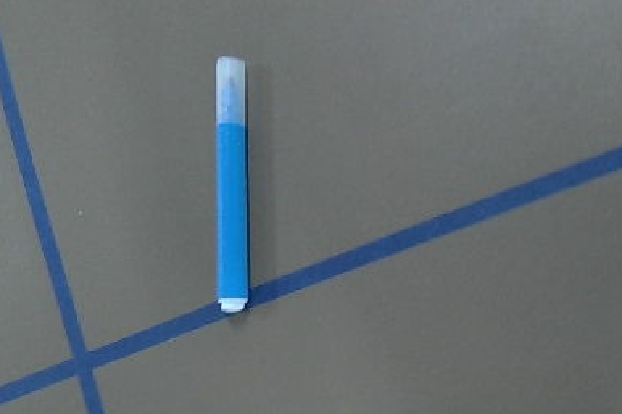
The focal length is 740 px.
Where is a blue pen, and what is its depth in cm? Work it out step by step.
Pixel: (231, 70)
Edges: (230, 58), (233, 311)
Apparent span = sqrt((233 - 230)^2 + (311 - 58)^2) = 253 px
True span: about 13.2 cm
Distance = focal length * true span / apparent span = 740 * 13.2 / 253 = 38.6 cm
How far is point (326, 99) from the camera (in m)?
0.38
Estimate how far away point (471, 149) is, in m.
0.36
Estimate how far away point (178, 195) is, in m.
0.40
